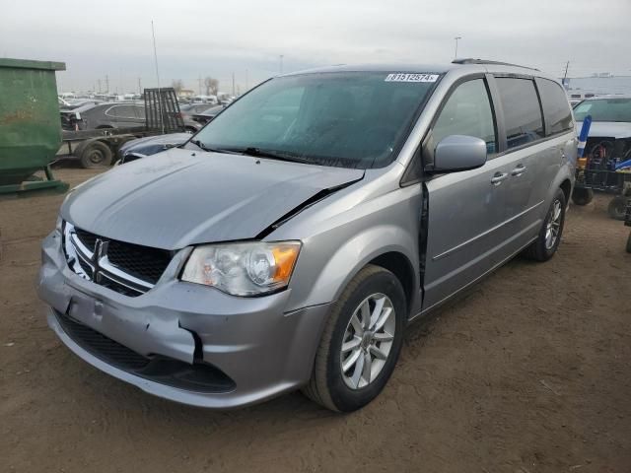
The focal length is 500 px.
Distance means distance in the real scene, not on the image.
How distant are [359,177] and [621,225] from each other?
6.22 m

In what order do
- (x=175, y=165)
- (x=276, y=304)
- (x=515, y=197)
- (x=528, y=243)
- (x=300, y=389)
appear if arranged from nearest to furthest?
(x=276, y=304)
(x=300, y=389)
(x=175, y=165)
(x=515, y=197)
(x=528, y=243)

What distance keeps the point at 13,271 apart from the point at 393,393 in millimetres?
3574

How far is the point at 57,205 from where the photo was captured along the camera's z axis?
7379 mm

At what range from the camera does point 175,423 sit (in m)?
2.56

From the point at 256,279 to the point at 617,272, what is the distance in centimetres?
435

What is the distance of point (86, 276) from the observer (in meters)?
2.41

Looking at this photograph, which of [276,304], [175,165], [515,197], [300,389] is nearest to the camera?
[276,304]

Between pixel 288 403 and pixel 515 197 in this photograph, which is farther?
pixel 515 197

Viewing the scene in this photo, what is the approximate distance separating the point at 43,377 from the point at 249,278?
1.66m

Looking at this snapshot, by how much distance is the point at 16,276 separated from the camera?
436cm

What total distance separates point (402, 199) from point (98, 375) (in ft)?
6.59

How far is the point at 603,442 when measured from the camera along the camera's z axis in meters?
2.50

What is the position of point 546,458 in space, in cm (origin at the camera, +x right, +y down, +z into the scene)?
(110, 105, 239)

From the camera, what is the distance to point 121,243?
2287mm

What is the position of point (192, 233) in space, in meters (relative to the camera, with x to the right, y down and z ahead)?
(-0.53, -0.01, 2.17)

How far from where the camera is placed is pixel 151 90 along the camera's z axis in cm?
1349

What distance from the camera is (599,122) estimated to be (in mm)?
9414

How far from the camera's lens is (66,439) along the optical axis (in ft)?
7.92

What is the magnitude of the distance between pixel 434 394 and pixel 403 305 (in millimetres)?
548

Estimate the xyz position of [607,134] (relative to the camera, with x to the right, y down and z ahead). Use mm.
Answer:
(4959, -1731, 8555)

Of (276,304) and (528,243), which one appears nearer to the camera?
(276,304)

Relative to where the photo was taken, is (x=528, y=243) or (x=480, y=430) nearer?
(x=480, y=430)
